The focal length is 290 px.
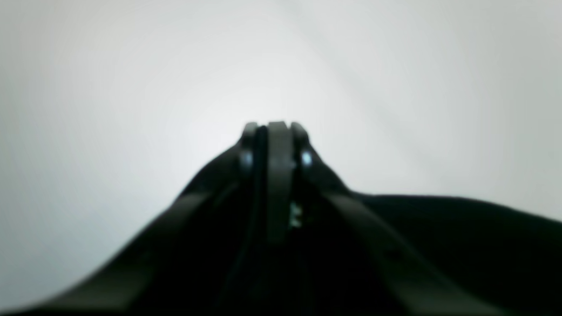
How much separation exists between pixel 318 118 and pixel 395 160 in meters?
0.057

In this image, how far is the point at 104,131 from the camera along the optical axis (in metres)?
0.167

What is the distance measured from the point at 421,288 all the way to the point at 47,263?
176 mm

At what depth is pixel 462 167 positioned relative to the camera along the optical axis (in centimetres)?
19.7

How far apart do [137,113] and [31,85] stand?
6.5 centimetres

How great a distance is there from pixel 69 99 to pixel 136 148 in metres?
0.051

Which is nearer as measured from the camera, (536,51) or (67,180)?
(67,180)

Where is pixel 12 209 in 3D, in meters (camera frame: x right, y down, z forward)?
(-0.145, 0.028, 0.150)

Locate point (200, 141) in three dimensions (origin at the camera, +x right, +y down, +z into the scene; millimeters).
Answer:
(-48, -10, 174)

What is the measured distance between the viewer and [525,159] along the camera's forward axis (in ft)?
0.677

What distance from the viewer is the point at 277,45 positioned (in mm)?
198

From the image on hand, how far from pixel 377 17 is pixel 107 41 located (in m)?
0.185

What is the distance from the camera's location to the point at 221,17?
19.7cm

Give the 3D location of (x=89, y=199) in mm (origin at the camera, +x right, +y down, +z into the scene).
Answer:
(-106, 23, 157)

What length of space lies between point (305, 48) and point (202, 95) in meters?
0.077

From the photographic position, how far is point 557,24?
24.2 cm

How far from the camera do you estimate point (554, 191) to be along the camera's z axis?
20.3cm

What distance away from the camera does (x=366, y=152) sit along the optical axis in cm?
18.9

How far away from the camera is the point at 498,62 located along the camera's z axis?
22.3 centimetres

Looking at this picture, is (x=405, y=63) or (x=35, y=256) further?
(x=405, y=63)
